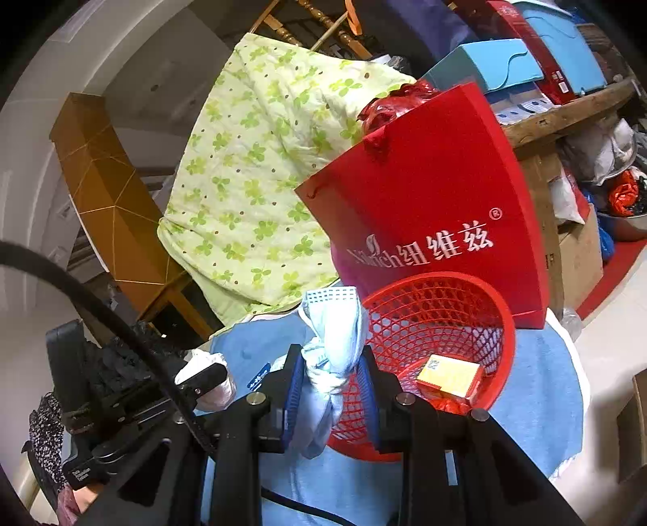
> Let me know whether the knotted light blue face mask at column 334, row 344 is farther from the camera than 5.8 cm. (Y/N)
Y
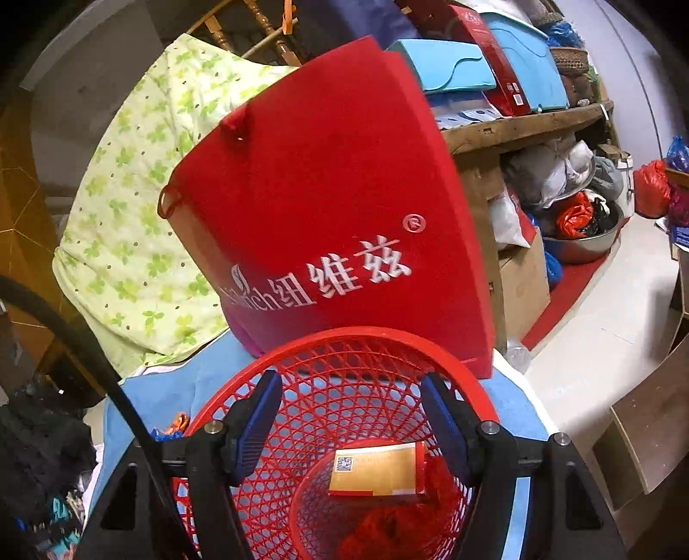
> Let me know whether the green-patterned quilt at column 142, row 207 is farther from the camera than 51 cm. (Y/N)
Y
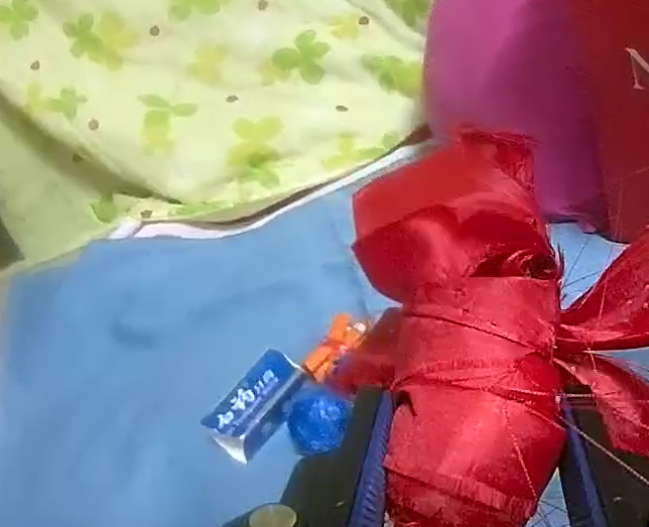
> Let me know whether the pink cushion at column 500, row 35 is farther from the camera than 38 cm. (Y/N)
Y
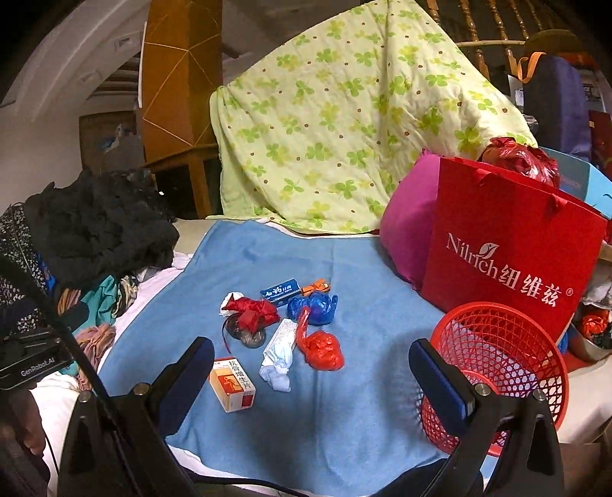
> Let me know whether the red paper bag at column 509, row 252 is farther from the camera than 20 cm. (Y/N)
Y
